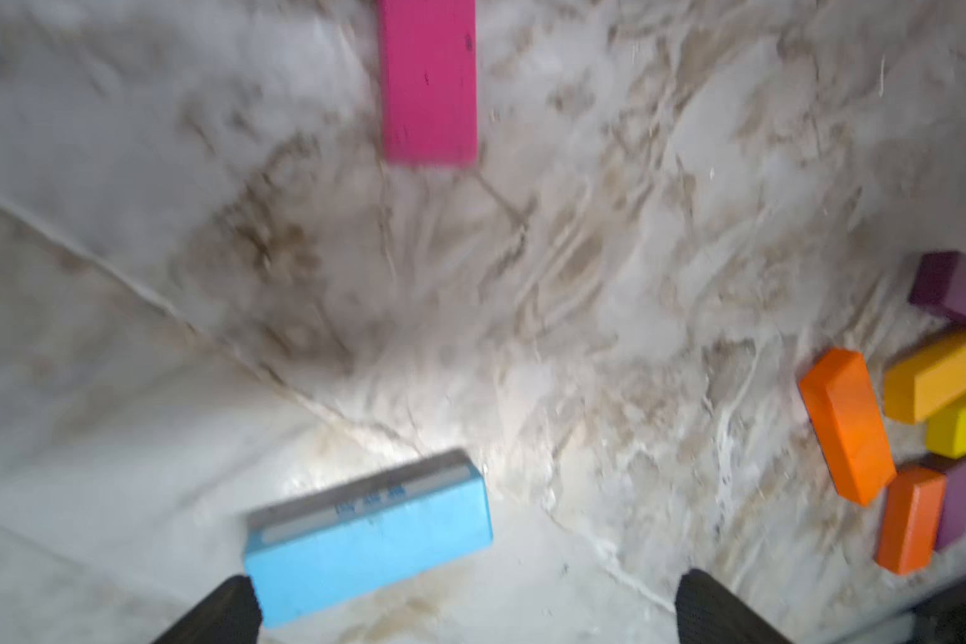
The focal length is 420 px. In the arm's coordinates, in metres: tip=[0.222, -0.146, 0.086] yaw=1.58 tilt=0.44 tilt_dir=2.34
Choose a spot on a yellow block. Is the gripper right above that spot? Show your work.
Yellow block: pixel (948, 367)
Spot straight below the gripper: (406, 459)
Error right in the image ≈ 0.310 m
Error up in the image ≈ 0.016 m
Image right, in the arm's axes = (cos(yaw), sin(yaw)) = (cos(1.58), sin(1.58)) = (-0.009, 1.000)
Image up, in the arm's axes = (-sin(yaw), cos(yaw)) = (-1.000, -0.009)
Move = error right · image right + error up · image up = 0.310 · (-0.009, 1.000) + 0.016 · (-1.000, -0.009) = (-0.019, 0.310) m
Goal = tip + move = (0.222, -0.146) + (-0.019, 0.310) = (0.203, 0.164) m
Distance to move = √((-0.019)² + 0.310²) = 0.311 m
Lined up (within 0.02 m)? 0.311 ≥ 0.02, so no
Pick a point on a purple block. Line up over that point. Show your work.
Purple block: pixel (957, 469)
Spot straight below the gripper: (406, 459)
Error right in the image ≈ 0.348 m
Error up in the image ≈ -0.048 m
Image right, in the arm's axes = (cos(yaw), sin(yaw)) = (cos(1.58), sin(1.58)) = (-0.009, 1.000)
Image up, in the arm's axes = (-sin(yaw), cos(yaw)) = (-1.000, -0.009)
Move = error right · image right + error up · image up = 0.348 · (-0.009, 1.000) + (-0.048) · (-1.000, -0.009) = (0.045, 0.348) m
Goal = tip + move = (0.222, -0.146) + (0.045, 0.348) = (0.267, 0.202) m
Distance to move = √(0.045² + 0.348²) = 0.351 m
Lined up before the move (within 0.02 m)? 0.351 ≥ 0.02, so no
